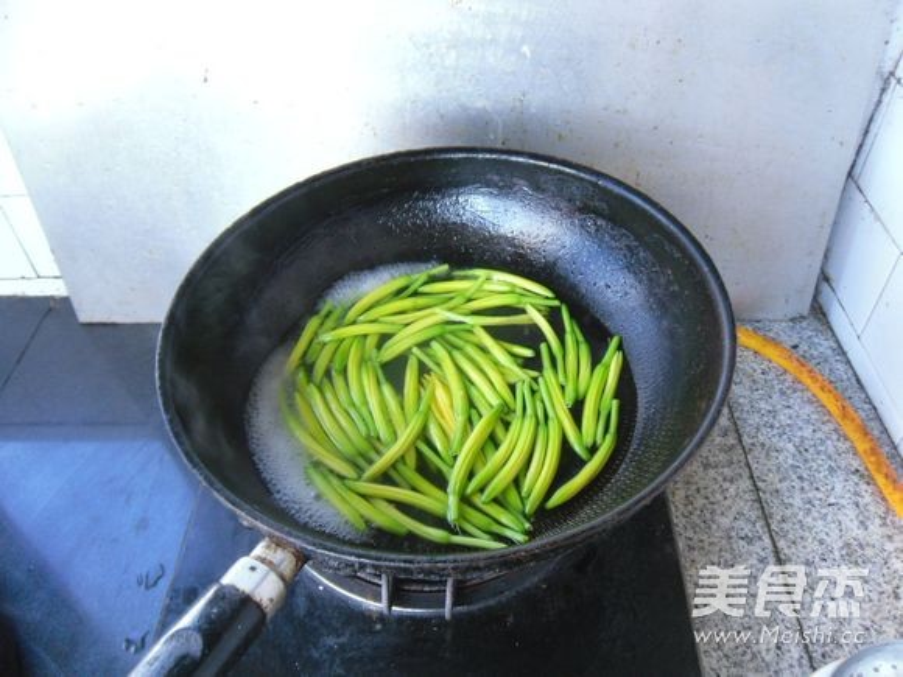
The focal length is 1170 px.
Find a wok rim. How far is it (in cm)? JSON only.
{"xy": [450, 557], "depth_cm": 60.0}
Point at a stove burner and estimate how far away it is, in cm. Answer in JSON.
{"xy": [427, 590], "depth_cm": 74.3}
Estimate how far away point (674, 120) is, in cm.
85.6
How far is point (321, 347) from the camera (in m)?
0.804
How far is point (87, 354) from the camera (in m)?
1.000
